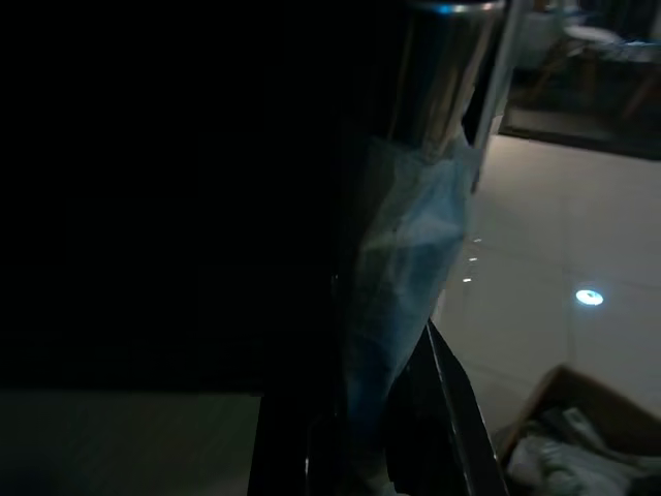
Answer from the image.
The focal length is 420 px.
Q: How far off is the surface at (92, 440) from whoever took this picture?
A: 86.3 centimetres
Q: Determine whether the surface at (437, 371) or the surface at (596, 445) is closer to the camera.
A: the surface at (437, 371)
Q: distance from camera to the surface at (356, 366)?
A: 6.3 centimetres
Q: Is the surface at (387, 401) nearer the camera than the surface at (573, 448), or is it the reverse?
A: the surface at (387, 401)
